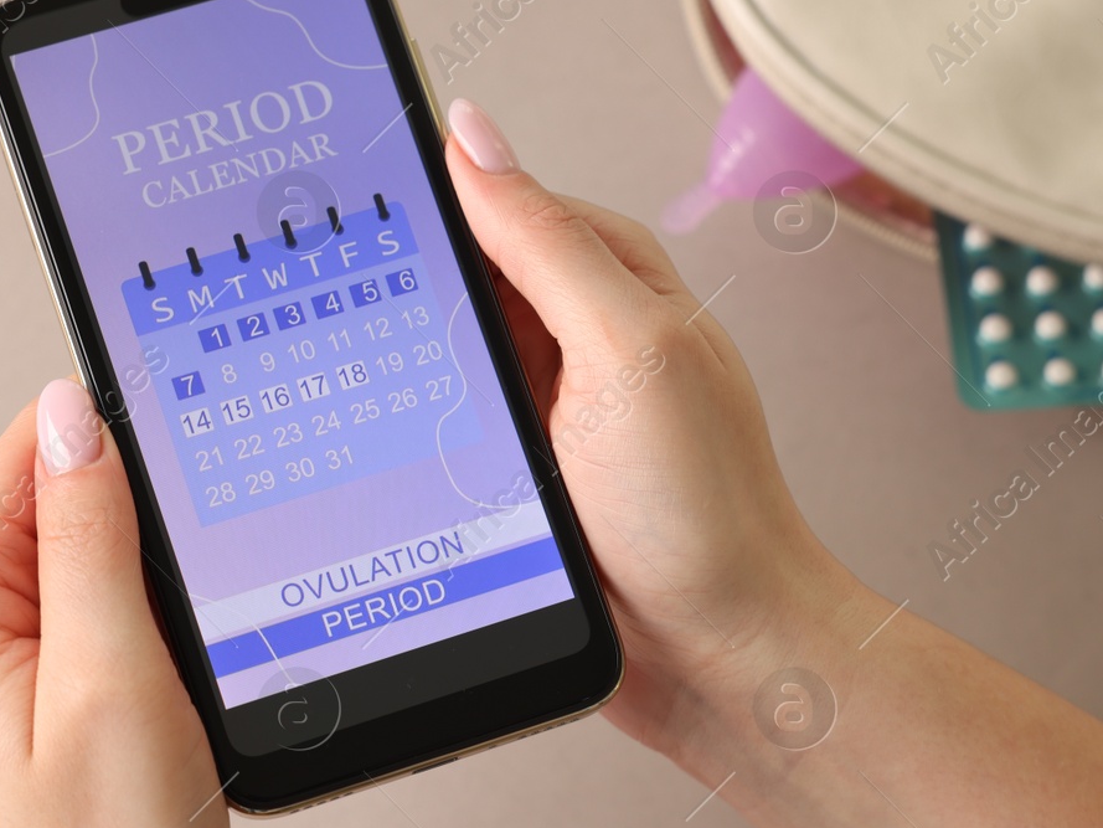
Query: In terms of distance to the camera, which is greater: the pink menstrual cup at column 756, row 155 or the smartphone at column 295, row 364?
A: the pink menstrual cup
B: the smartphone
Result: A
